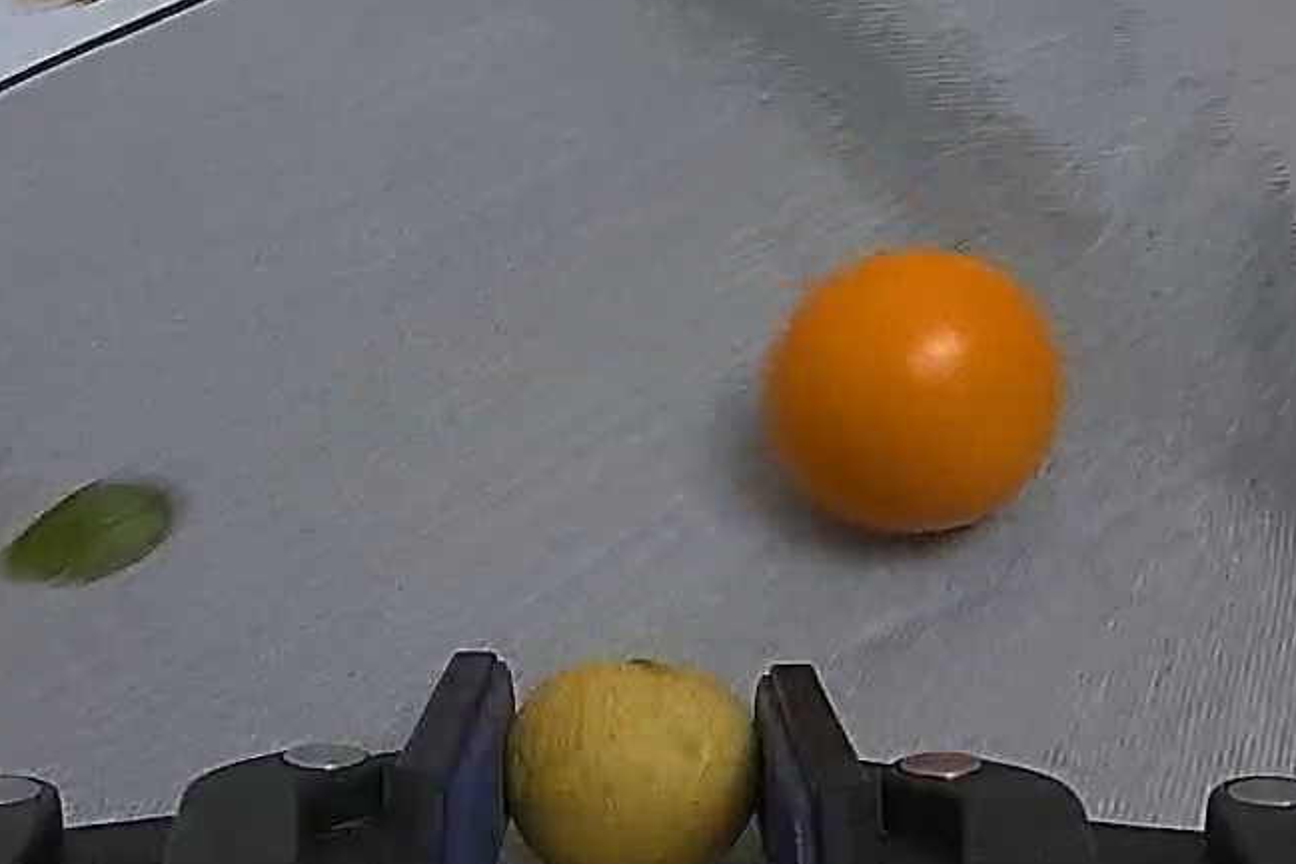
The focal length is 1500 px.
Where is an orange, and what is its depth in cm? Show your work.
Position in the image: (911, 384)
Opposite edges: (763, 393), (1061, 393)
Size in pixels = 1061 − 763 = 298 px
Real size ≈ 3.9 cm
Depth = focal length × real size ÷ size in pixels = 1500 × 3.9 ÷ 298 = 19.6 cm
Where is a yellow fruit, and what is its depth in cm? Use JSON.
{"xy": [624, 753], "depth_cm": 12.4}
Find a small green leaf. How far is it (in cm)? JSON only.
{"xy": [102, 527], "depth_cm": 22.7}
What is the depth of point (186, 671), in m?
0.207
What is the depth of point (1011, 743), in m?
0.176
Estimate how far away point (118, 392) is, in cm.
24.6
